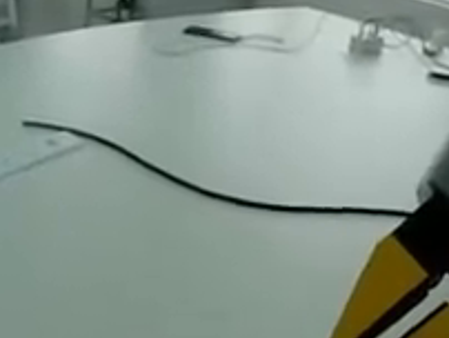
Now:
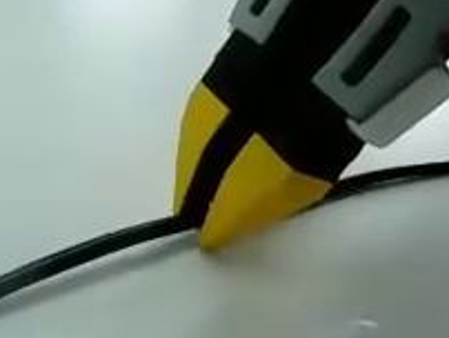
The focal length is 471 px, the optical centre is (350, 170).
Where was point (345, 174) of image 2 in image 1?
out of view
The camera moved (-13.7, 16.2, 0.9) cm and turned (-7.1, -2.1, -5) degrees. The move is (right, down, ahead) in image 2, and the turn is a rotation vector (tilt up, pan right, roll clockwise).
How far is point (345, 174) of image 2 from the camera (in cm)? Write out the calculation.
Match in image 1: out of view, so can't triangulate
Depth: about 22.8 cm
